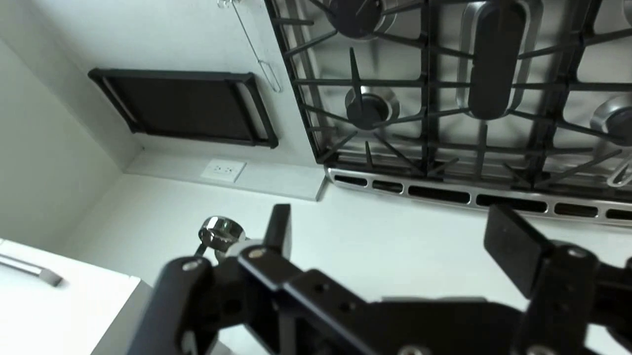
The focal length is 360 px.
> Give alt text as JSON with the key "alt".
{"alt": "Tilted view of a kitchen counter with a gas stove, a flat black tray-like item and a wall outlet, with black gripper jaws in front"}
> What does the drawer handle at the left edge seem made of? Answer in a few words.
Shiny metal
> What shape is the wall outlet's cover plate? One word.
Rectangular
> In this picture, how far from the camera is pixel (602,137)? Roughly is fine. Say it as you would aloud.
sixty-four centimetres
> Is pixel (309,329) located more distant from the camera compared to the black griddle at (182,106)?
no
